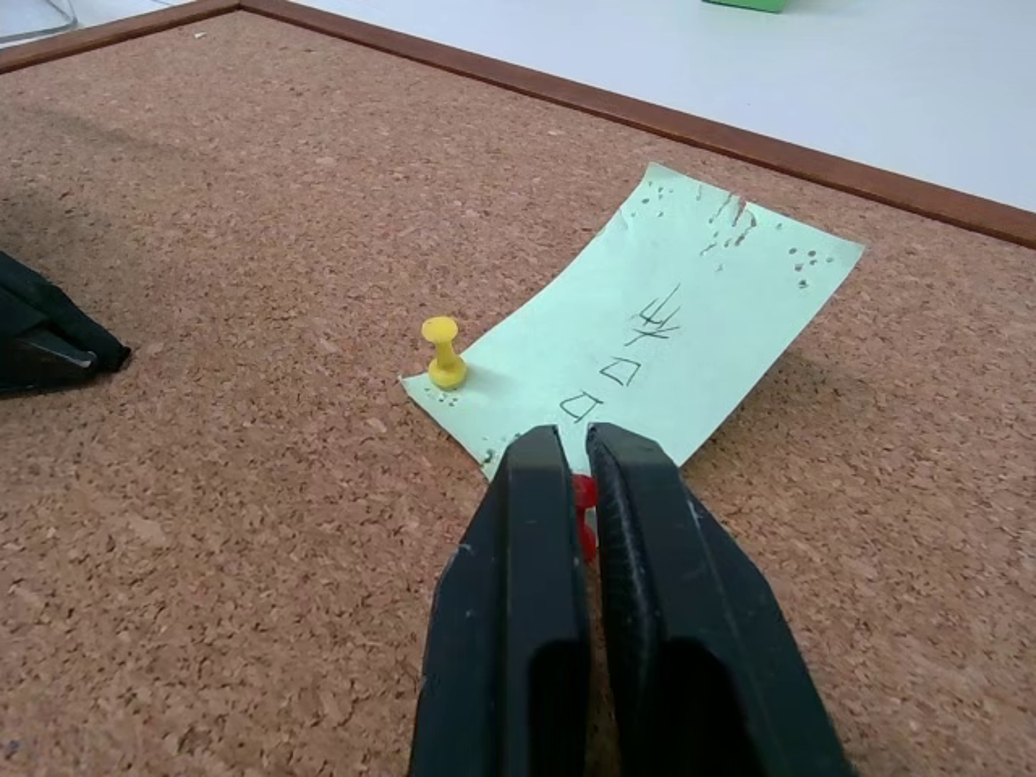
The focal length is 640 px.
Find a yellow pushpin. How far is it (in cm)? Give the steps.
Location: (447, 371)
Edges: (438, 316), (450, 389)
Span in the image = √((450 - 438)² + (389 - 316)²) = 74 px
True span ≈ 1.5 cm
Distance = focal length · true span / span in the image = 640 · 1.5 / 74 = 13.0 cm
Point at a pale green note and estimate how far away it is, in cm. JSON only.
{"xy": [659, 327], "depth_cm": 12.4}
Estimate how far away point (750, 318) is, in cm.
11.7
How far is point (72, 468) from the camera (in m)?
0.111
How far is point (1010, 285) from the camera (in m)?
0.158
